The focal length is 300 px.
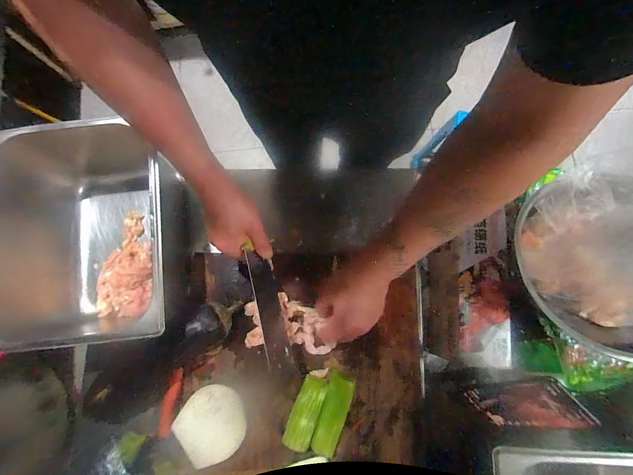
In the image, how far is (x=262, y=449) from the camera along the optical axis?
0.461 m

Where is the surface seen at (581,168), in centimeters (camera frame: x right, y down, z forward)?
(35.6, -9.3, 40.1)

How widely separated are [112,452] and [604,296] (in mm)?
741

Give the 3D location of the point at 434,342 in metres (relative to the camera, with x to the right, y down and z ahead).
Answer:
(0.197, 0.175, 0.499)

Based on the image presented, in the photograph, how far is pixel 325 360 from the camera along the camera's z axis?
1.581 feet

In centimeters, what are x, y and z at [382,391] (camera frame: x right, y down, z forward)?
(10.3, 24.1, 46.9)

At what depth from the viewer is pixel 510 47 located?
247 millimetres

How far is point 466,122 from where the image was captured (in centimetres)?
30.4

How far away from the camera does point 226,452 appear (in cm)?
44.9

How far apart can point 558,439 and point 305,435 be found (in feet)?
1.435

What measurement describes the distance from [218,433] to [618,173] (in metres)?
0.660

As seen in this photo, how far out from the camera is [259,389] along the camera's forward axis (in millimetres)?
475

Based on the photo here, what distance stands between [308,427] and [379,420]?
115mm

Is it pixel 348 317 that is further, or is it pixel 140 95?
pixel 348 317

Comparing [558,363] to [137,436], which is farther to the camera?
[137,436]

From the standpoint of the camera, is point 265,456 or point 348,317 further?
point 265,456

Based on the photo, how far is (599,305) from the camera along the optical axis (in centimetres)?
40.9

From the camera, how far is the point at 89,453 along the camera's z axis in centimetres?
44.7

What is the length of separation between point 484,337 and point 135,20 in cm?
58.8

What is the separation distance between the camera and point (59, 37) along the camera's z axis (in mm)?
280

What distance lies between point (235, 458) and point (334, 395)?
0.183 metres

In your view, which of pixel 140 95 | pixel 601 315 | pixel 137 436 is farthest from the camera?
pixel 137 436

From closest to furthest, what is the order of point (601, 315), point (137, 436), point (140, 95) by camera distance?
point (140, 95) < point (601, 315) < point (137, 436)
